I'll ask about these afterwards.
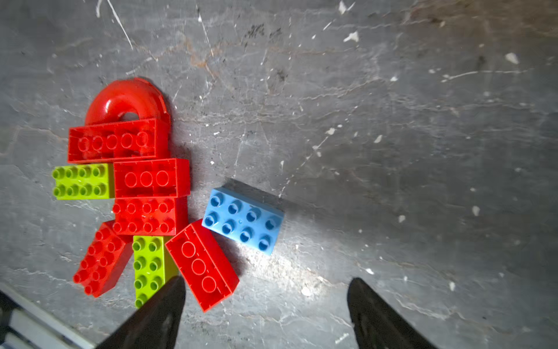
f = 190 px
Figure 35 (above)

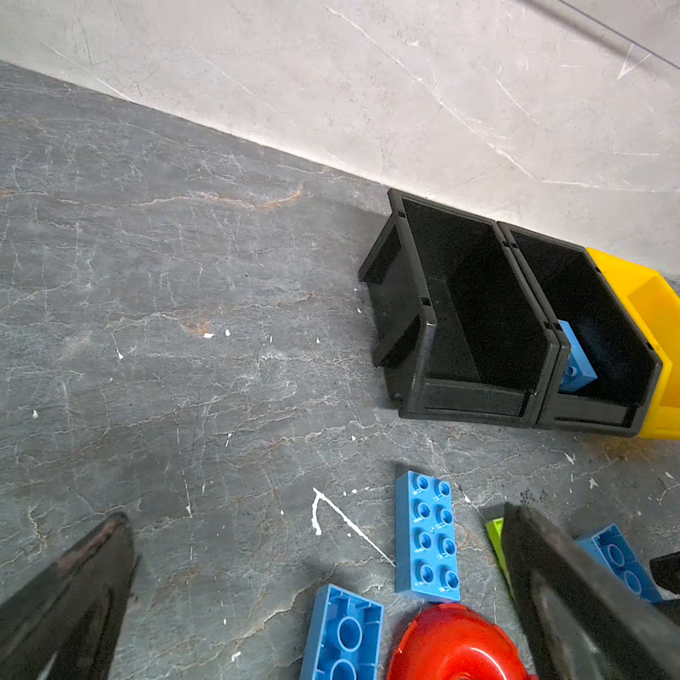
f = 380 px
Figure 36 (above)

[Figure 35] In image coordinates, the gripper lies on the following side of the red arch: right.
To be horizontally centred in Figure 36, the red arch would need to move left.
